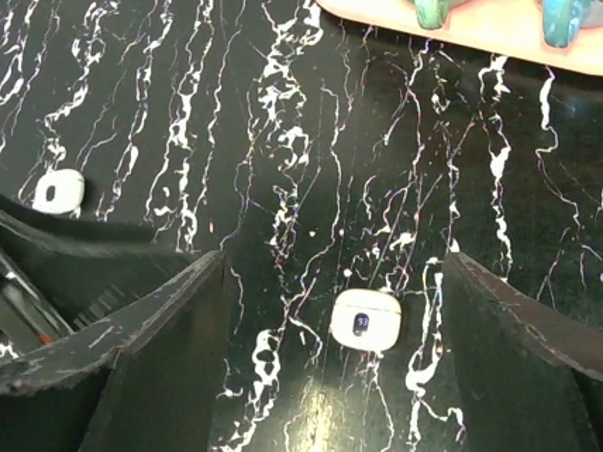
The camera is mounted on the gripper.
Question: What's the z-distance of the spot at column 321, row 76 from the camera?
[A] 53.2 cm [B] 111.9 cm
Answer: A

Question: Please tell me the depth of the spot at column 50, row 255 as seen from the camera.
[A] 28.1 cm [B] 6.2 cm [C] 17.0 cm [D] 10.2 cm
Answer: A

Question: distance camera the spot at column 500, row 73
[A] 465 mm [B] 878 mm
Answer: A

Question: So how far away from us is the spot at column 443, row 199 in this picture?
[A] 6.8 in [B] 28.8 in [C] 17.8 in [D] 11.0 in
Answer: C

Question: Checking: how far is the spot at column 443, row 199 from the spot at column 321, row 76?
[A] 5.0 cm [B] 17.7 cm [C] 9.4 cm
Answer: B

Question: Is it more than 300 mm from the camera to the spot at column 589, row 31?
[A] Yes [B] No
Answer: A

